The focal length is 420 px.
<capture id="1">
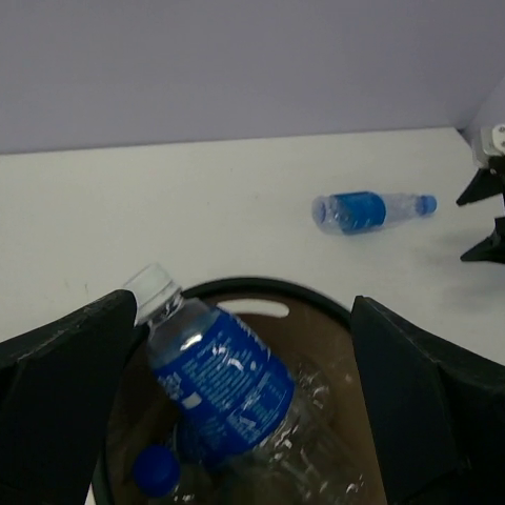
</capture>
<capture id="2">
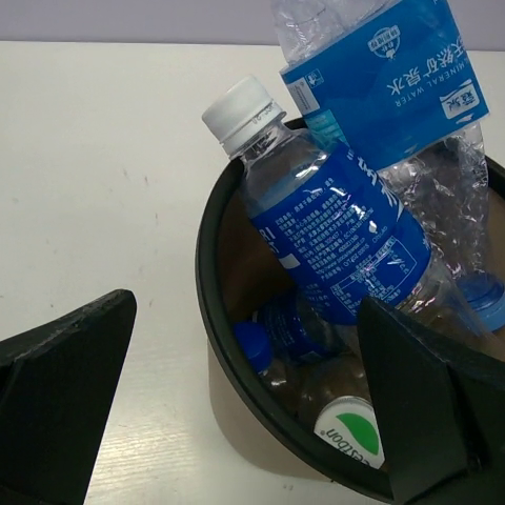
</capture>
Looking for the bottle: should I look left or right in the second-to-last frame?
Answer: right
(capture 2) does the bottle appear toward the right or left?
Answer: right
